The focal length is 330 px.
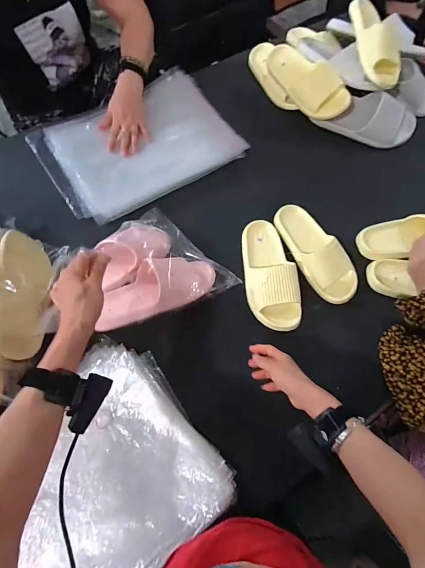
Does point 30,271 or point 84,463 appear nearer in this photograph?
point 84,463

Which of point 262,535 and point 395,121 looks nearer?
point 262,535

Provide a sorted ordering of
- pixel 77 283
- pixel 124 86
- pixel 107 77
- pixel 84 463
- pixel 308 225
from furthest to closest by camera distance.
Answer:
pixel 107 77 → pixel 124 86 → pixel 308 225 → pixel 84 463 → pixel 77 283

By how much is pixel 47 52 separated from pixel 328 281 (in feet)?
3.011

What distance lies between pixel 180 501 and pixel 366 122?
0.935 metres

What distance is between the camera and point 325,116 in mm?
830

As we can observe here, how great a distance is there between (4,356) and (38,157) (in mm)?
489

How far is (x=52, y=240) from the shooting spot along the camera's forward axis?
0.748m

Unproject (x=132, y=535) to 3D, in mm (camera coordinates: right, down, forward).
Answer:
(-121, 382, 500)

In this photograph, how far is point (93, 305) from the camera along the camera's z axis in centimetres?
41.0

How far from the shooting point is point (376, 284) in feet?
2.291

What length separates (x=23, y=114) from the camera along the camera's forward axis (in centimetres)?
100.5

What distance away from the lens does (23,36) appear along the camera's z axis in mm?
806

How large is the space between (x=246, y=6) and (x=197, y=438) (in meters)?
1.390

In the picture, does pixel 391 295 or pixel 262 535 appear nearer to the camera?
pixel 262 535

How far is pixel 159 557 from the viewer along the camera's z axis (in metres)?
0.482

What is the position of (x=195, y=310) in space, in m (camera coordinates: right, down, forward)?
(-0.033, 0.051, 0.636)

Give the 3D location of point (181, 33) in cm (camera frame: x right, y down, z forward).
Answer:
(-10.3, -84.1, 110.4)

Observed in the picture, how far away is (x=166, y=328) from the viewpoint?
638mm

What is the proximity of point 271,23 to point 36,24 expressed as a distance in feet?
3.071

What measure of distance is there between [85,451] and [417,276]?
0.676m

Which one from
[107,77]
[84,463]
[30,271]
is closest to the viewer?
[84,463]

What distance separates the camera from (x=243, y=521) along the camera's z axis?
47.0cm
